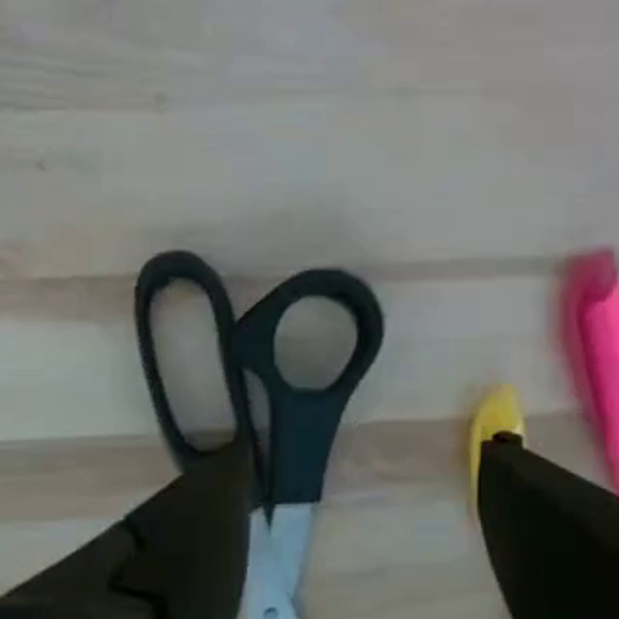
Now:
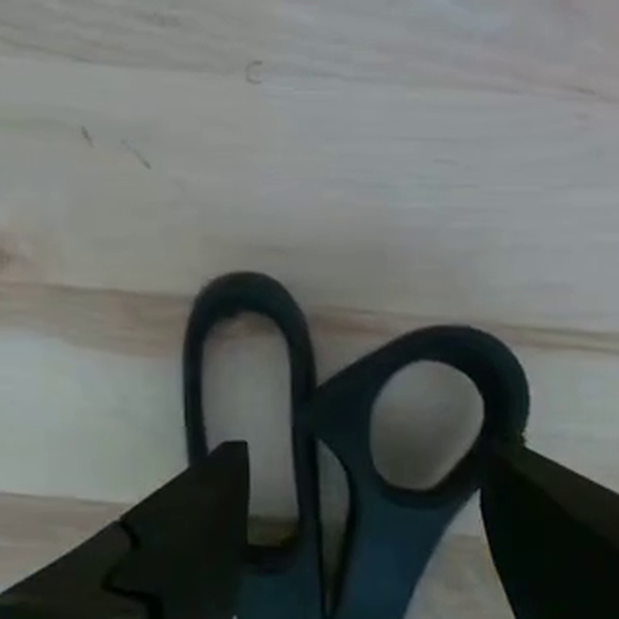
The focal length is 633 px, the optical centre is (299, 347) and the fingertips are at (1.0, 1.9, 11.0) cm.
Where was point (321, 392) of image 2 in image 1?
[238, 329]
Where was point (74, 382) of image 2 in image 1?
[57, 349]
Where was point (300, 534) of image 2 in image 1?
[238, 438]
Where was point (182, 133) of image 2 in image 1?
[113, 154]
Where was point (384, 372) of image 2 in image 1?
[280, 308]
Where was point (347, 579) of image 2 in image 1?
[276, 464]
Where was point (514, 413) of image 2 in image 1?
[374, 325]
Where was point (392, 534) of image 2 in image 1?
[304, 426]
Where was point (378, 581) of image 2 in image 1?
[300, 464]
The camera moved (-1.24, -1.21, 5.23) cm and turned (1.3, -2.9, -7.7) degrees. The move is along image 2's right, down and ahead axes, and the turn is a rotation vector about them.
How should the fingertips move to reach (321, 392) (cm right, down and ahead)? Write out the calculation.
In image 1: (238, 329)
Lens distortion: small
Without the rotation = (238, 329) rotated by (-1.3, 2.9, 7.7) degrees = (272, 338)
Disparity in y = 338 − 392 = -54 px
Pixels from centre = 338 − 347 = -9 px
Depth = (focal length × move down − pixels from centre × move ahead) ÷ disparity = (633 × (-1.21) − (-9) × 5.23) ÷ (-54) = (-765.93 − (-47.07)) ÷ (-54) = -718.86 ÷ (-54) = 13.3 cm
Right of the camera = (x − centre x) × depth ÷ focal length = (321 − 299) × 13.3 ÷ 633 = 0.5 cm
Down from the camera = (y − centre y) × depth ÷ focal length = (392 − 347) × 13.3 ÷ 633 = 0.9 cm
From the fingertips = (right, down, depth) − fingertips = (0.5, 0.9, 13.3) − (1.0, 1.9, 11.0) = (-0.5, -1.0, 2.3) cm
Would closing now pinch that exact spot? no
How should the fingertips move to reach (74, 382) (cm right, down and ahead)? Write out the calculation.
In image 1: (57, 349)
Lens distortion: small
Without the rotation = (57, 349) rotated by (-1.3, 2.9, 7.7) degrees = (94, 333)
Disparity in y = 333 − 382 = -49 px
Pixels from centre = 333 − 347 = -14 px
Depth = (focal length × move down − pixels from centre × move ahead) ÷ disparity = (633 × (-1.21) − (-14) × 5.23) ÷ (-49) = (-765.93 − (-73.22)) ÷ (-49) = -692.71 ÷ (-49) = 14.1 cm
Right of the camera = (x − centre x) × depth ÷ focal length = (74 − 299) × 14.1 ÷ 633 = -5.0 cm
Down from the camera = (y − centre y) × depth ÷ focal length = (382 − 347) × 14.1 ÷ 633 = 0.8 cm
From the fingertips = (right, down, depth) − fingertips = (-5.0, 0.8, 14.1) − (1.0, 1.9, 11.0) = (-6.0, -1.1, 3.1) cm
Would closing now pinch that exact spot? no
